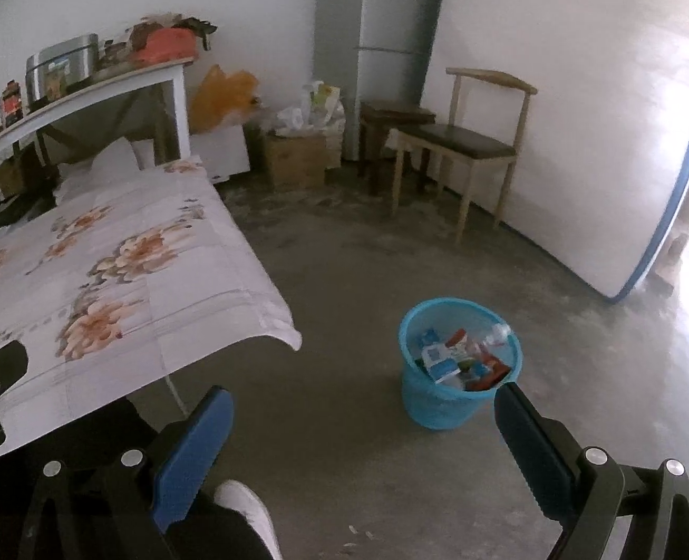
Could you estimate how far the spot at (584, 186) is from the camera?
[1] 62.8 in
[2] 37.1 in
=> 2
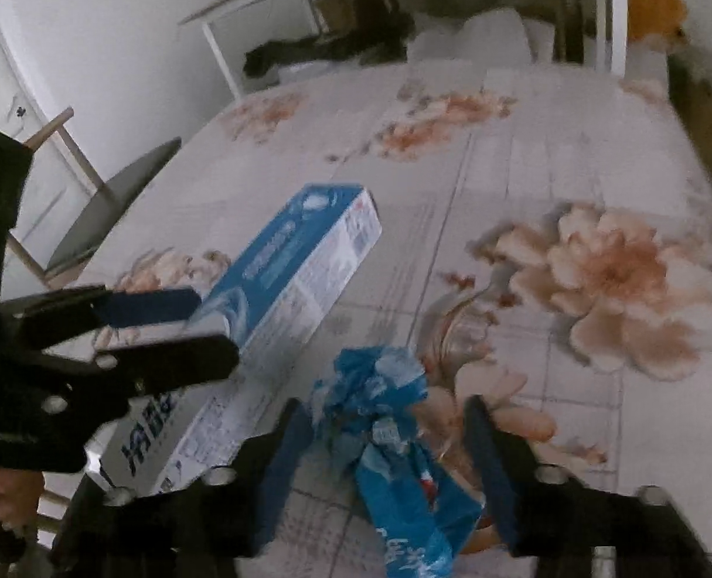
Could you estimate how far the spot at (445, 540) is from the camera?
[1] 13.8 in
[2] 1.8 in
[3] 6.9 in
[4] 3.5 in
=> 4
